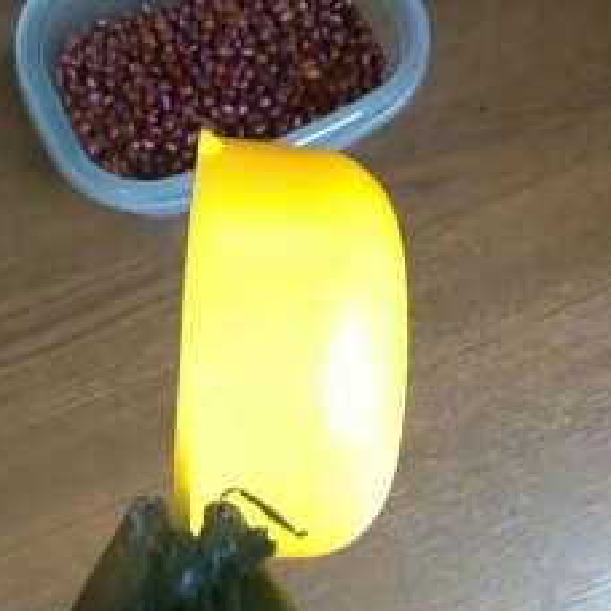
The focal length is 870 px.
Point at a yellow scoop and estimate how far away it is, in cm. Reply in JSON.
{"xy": [293, 363], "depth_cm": 9.6}
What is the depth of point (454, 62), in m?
0.43
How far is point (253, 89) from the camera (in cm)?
37.8
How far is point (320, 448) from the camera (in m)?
0.10
